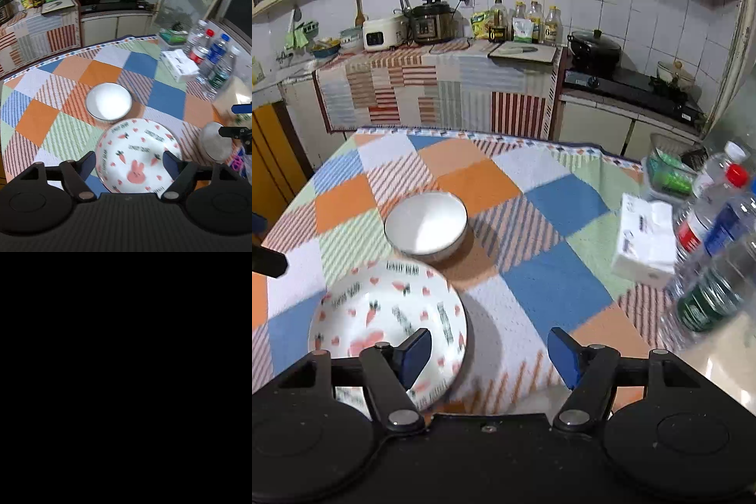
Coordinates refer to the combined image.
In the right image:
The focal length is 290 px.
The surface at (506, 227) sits 46 centimeters from the camera.
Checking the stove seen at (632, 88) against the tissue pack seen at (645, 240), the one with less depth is the tissue pack.
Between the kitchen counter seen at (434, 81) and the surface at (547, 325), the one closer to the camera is the surface at (547, 325).
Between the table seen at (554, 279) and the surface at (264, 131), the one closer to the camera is the table seen at (554, 279).
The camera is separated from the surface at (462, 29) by 126 centimeters.
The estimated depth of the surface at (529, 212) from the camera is 48 centimeters.
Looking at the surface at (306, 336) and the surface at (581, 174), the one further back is the surface at (581, 174).
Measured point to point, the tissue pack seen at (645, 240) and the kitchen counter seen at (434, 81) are 123 centimeters apart.
